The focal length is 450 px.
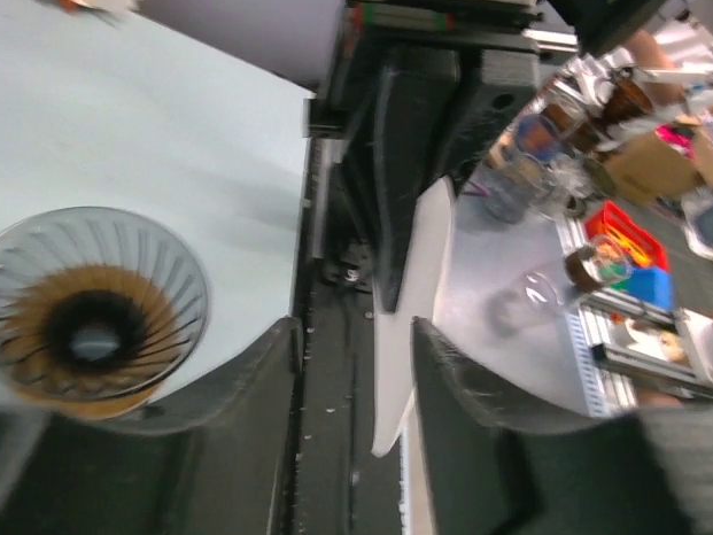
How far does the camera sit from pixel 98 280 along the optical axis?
0.279 metres

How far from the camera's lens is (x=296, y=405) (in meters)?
0.463

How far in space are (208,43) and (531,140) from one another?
583 millimetres

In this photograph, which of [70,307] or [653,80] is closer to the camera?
[70,307]

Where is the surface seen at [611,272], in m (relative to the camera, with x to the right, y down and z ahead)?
(0.383, 0.008, 0.668)

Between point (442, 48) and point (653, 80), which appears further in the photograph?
point (653, 80)

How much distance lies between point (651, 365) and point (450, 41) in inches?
32.95

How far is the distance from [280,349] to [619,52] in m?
1.511

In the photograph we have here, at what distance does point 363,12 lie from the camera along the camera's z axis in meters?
0.134

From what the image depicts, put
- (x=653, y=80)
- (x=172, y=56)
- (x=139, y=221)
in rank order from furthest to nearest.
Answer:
(x=653, y=80)
(x=172, y=56)
(x=139, y=221)

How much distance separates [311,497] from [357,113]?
37.3cm

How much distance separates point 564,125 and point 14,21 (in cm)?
90.0

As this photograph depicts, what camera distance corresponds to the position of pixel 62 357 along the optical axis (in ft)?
0.845

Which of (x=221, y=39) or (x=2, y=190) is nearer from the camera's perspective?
(x=2, y=190)

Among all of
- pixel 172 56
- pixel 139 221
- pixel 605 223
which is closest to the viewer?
pixel 139 221

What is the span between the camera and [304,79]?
30.30 inches

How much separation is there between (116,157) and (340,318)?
0.311 meters

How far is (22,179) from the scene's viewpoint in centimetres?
43.8

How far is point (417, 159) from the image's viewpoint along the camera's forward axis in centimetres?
16.8

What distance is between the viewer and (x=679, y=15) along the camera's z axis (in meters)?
0.815

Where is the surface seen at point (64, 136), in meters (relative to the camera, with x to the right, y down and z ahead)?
(-0.315, -0.142, 0.482)

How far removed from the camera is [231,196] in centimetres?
54.9

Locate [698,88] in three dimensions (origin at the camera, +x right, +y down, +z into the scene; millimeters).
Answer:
(953, -497, 1241)
